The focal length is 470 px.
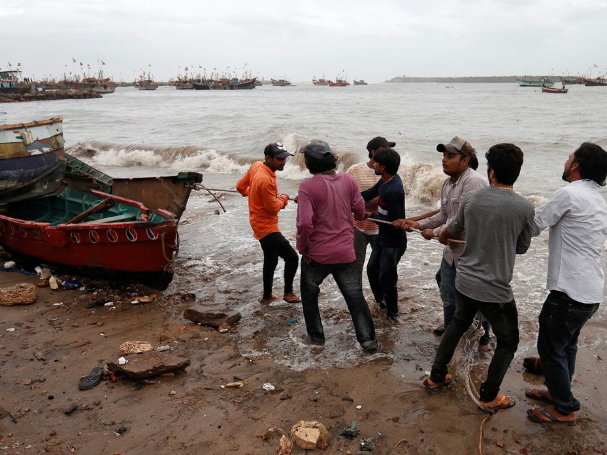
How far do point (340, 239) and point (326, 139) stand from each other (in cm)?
1666

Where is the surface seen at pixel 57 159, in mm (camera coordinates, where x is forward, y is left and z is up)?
(6966, 3667, 1011)

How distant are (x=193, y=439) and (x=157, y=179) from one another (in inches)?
188

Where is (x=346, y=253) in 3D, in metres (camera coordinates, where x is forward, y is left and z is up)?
(3.81, -0.35, -0.21)

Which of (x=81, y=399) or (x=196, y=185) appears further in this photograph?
(x=196, y=185)

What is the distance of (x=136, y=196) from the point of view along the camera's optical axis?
7314 millimetres

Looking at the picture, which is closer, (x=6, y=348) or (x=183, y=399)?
(x=183, y=399)

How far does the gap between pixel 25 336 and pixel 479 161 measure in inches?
574

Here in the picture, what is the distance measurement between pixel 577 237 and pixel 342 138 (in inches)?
725

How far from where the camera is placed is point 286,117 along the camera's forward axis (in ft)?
95.8

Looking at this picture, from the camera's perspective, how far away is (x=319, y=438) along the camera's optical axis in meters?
2.95

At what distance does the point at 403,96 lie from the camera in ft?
213

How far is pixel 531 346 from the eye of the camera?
427 centimetres

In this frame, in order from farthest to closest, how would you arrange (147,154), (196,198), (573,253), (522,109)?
(522,109) → (147,154) → (196,198) → (573,253)

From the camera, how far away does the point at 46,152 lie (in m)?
6.74

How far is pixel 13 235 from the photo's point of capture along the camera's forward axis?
6333mm

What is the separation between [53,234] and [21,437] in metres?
3.19

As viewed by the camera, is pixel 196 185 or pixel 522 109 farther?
pixel 522 109

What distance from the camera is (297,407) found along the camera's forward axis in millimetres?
3346

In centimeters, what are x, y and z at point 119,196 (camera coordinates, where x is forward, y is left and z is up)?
(747, 294, 50)

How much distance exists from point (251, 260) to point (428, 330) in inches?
118

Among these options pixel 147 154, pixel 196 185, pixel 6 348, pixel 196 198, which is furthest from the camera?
pixel 147 154

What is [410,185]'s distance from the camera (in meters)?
12.0
